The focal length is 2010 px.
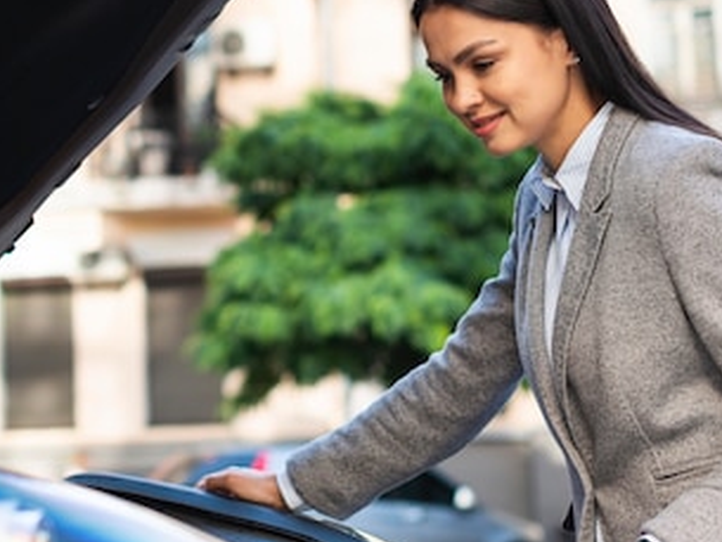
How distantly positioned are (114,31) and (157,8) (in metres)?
0.09

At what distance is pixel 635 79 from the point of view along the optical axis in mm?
2534

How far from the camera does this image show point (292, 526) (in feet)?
9.64

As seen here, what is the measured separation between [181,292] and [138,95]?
20275mm

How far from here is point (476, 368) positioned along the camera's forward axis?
2.92 m

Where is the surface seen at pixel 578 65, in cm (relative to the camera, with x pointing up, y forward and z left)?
(26, 253, -27)

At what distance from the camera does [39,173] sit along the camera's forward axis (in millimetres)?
3277

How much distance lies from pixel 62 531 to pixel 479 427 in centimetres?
133

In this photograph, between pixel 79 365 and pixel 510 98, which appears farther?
pixel 79 365

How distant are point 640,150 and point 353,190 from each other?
1572 cm

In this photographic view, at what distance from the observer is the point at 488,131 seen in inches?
99.8

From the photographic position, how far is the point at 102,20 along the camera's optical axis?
3030mm

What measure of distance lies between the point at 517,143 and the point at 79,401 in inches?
830

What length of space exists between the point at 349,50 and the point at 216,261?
15.5 feet

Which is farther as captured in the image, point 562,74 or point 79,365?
point 79,365

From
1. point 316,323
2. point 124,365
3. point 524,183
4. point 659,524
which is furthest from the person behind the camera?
point 124,365

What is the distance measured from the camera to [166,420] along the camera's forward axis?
2320 cm

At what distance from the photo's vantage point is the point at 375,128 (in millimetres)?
18081

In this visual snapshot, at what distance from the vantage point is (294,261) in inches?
711

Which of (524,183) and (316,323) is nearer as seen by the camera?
(524,183)

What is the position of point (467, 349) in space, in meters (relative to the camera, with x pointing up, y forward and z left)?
(-0.11, 2.92, -0.15)

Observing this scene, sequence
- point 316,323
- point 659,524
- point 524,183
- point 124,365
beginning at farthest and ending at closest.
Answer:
point 124,365
point 316,323
point 524,183
point 659,524

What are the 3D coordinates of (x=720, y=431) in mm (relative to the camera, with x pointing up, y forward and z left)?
(-187, 2367, -418)
